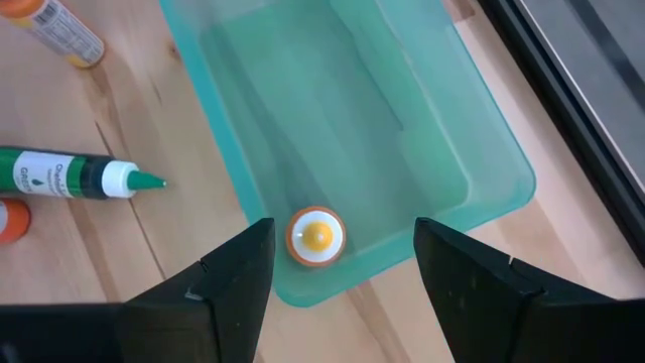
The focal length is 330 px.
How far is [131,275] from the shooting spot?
0.829ft

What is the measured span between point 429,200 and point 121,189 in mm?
240

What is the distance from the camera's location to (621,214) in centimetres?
27.4

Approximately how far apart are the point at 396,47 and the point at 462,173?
127 millimetres

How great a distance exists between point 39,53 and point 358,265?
322 millimetres

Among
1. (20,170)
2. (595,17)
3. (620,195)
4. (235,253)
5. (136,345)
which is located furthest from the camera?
(595,17)

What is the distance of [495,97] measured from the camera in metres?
0.294

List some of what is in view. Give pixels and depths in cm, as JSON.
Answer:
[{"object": "green tray", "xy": [443, 132], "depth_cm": 28.5}]

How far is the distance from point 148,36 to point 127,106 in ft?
0.215

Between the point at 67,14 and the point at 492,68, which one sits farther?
the point at 492,68

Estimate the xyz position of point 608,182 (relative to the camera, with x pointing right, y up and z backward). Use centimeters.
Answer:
(24.0, 0.0, -27.1)

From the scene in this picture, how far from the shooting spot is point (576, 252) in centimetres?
27.5

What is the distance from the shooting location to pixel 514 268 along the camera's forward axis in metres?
0.072

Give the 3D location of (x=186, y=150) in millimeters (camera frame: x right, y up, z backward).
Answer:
(-112, 26, -271)

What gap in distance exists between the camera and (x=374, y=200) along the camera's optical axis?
0.894 ft

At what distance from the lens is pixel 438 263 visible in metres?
0.092

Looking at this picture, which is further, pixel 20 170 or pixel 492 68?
pixel 492 68

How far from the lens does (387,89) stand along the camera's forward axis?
289mm
